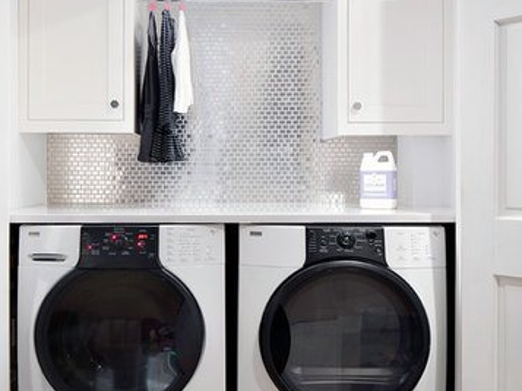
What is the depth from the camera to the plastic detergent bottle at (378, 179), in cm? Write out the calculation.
Edges: (379, 150), (379, 209)
True size across the line of sight ≈ 23.8 cm
Apparent size = 209 − 150 = 59 px
Focal length ≈ 650 px
Depth = focal length × true size ÷ apparent size = 650 × 23.8 ÷ 59 = 262.2 cm
